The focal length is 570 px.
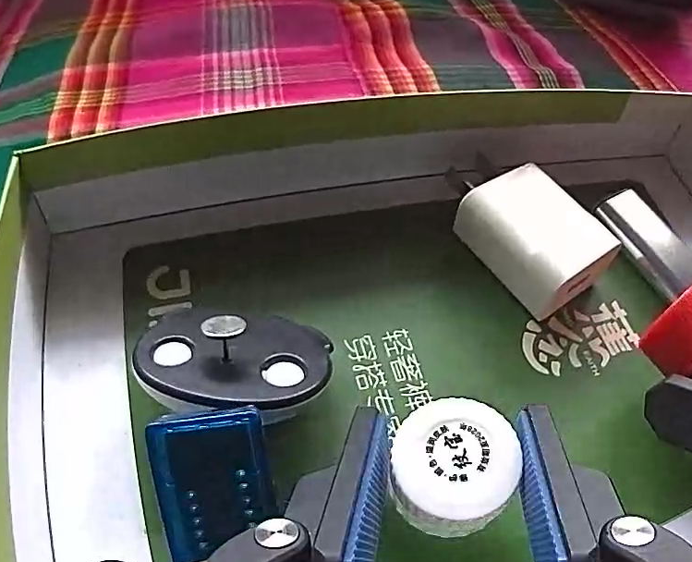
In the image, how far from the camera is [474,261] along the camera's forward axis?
170mm

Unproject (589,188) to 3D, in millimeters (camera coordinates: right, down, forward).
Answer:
(88, -34, 192)

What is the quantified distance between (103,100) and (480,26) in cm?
18.3

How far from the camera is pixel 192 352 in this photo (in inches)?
4.97

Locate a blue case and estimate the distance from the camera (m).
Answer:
(209, 482), 0.100 m

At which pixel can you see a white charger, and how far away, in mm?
(537, 237), 151 mm

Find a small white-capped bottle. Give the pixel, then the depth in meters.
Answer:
(455, 465), 0.107 meters

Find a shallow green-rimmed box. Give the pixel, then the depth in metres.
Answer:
(6,241), 0.128 metres

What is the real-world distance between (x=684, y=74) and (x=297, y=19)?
0.217 m

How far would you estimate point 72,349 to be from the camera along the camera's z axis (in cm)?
14.5

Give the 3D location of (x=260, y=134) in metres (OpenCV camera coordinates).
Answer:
(-0.026, -0.042, 0.159)

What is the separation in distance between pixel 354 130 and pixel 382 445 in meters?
0.095

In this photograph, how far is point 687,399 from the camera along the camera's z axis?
0.380ft

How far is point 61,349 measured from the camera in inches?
5.68

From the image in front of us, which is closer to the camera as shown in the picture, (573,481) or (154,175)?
(573,481)

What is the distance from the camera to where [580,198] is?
189 millimetres

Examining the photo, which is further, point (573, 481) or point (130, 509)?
point (130, 509)

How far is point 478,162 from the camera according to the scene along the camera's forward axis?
0.185 meters

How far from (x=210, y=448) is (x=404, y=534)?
0.170ft

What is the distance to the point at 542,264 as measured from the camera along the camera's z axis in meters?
0.147

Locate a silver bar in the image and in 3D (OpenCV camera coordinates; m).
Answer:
(648, 241), at (0.098, -0.013, 0.167)

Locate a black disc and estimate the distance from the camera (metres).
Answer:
(232, 361), 0.126 metres

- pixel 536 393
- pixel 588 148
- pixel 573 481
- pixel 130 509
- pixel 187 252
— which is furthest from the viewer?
pixel 588 148
